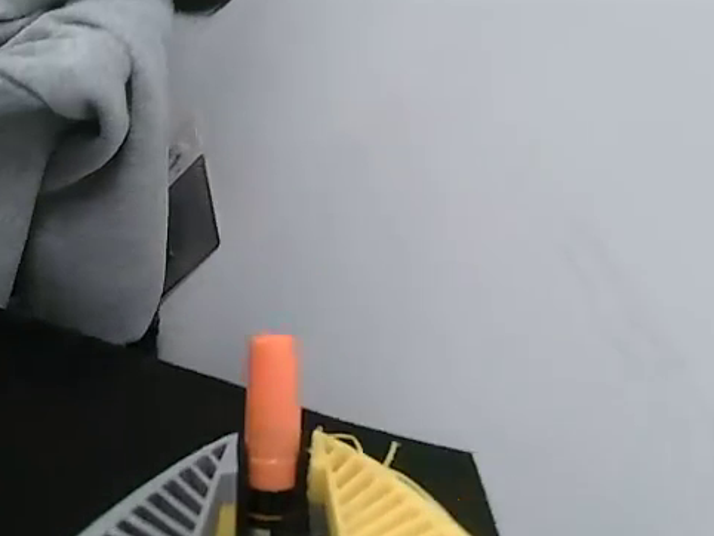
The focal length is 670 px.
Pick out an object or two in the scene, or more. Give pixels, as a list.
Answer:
- orange cap [273,403]

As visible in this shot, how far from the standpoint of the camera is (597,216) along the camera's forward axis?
673 mm

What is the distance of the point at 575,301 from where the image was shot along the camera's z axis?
2.165ft

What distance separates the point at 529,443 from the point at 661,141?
0.306 m

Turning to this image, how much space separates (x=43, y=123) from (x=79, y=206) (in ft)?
0.237

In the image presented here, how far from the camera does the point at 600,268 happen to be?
0.655m

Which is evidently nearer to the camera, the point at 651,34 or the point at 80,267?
the point at 80,267

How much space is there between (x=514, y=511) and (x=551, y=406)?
10.3 cm

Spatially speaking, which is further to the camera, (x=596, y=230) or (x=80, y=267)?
(x=596, y=230)

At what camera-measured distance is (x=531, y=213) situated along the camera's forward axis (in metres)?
0.718

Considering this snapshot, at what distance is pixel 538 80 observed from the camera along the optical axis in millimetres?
762

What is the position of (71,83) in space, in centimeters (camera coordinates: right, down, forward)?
(-14.9, -9.7, 34.4)

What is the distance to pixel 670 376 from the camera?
0.591 meters

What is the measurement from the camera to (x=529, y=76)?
2.529ft

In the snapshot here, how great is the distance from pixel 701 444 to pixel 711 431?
1.3 cm

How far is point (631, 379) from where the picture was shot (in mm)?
609

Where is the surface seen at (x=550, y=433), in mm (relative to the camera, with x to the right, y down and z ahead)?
(177, 152, 637)
